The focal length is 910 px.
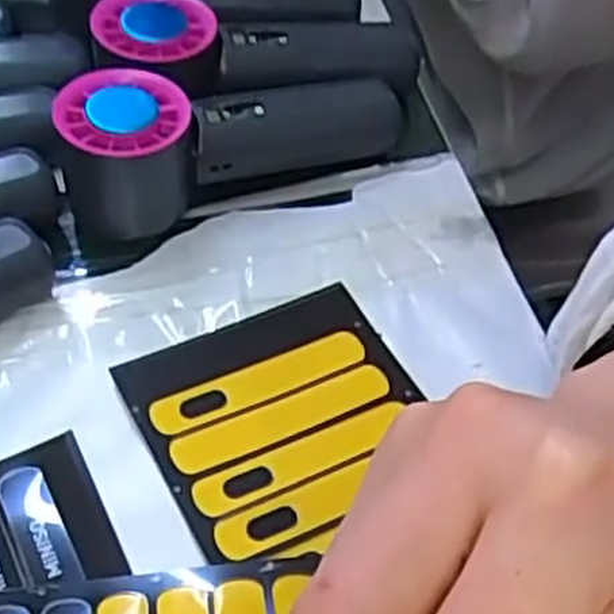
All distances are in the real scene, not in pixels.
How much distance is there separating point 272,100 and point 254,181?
0.119 feet

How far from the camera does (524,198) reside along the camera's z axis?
0.698m

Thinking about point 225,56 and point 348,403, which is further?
point 225,56

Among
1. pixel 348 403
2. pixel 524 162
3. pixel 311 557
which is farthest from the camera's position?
pixel 524 162

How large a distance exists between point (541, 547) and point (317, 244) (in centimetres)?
28.5

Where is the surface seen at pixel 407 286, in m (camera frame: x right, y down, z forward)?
(0.042, -0.008, 0.397)

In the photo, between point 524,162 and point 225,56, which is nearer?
point 225,56

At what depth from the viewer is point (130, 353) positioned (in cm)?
37.4

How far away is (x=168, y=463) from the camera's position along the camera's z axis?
1.092 feet

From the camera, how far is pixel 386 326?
382 mm

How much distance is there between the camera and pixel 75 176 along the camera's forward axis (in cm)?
42.6

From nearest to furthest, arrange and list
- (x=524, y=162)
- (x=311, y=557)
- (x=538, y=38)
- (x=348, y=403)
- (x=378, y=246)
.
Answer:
(x=311, y=557), (x=348, y=403), (x=378, y=246), (x=538, y=38), (x=524, y=162)

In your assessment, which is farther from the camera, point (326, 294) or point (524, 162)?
point (524, 162)

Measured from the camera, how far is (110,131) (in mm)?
382

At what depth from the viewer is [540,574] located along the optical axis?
0.140 meters

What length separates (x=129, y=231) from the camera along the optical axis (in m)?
0.442

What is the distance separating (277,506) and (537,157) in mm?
427

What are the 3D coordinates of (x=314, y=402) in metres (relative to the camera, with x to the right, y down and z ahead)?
(0.003, 0.038, 0.357)

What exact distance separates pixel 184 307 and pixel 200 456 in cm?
7.8

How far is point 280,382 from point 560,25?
29.3cm

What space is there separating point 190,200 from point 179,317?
2.52 inches

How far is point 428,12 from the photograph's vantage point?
1.976 ft

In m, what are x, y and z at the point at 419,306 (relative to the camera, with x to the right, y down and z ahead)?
(0.047, 0.001, 0.389)
